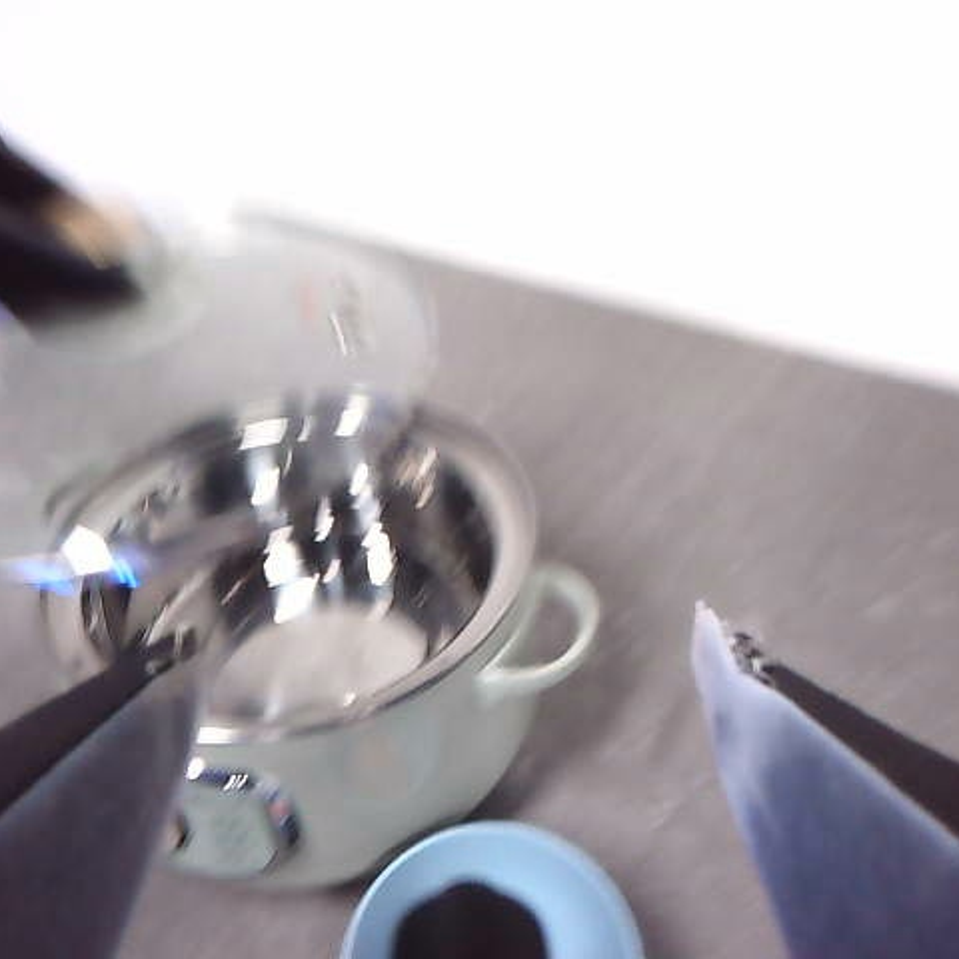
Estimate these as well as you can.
TCP to the blue plate located at (522, 860) along tool axis: 20.1 centimetres
pre-approach TCP alignment for the blue plate located at (522, 860): right: 3.1 centimetres, then down: 23.5 centimetres
